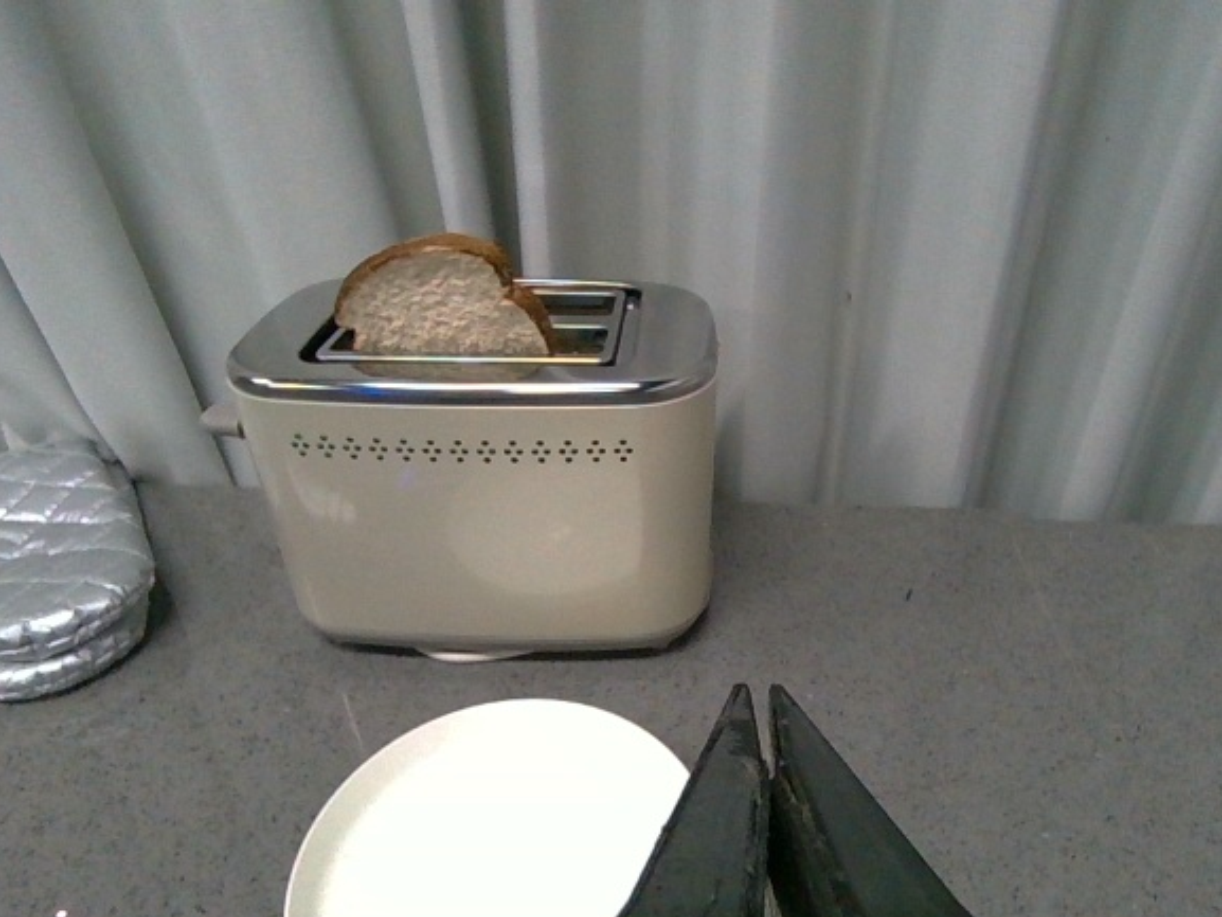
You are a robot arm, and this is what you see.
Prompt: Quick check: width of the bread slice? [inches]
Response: 2.4 inches.

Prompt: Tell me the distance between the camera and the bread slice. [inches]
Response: 16.1 inches.

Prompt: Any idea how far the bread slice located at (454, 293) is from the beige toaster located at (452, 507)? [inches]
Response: 4.3 inches.

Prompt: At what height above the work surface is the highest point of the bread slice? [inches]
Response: 9.4 inches.

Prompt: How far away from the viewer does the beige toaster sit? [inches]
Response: 17.3 inches.

